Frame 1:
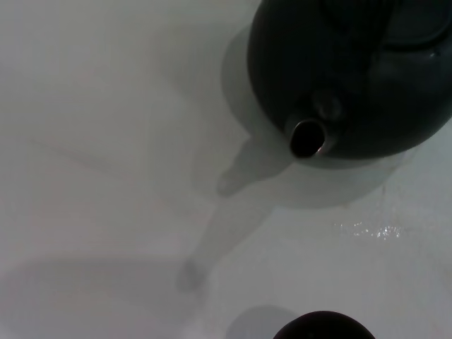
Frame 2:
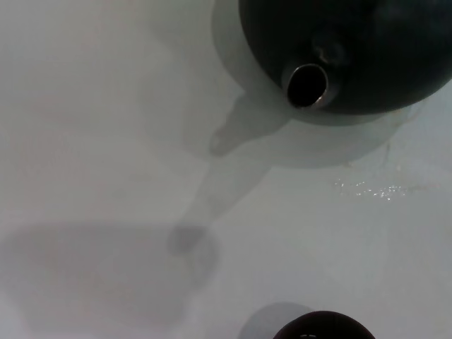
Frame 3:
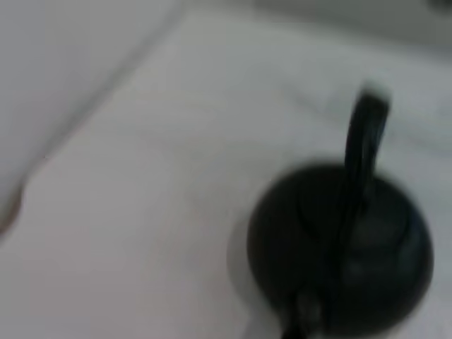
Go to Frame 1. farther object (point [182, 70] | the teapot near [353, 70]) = Point [182, 70].
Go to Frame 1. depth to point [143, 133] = 10.2 inches.
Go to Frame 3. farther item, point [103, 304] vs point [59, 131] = Point [59, 131].
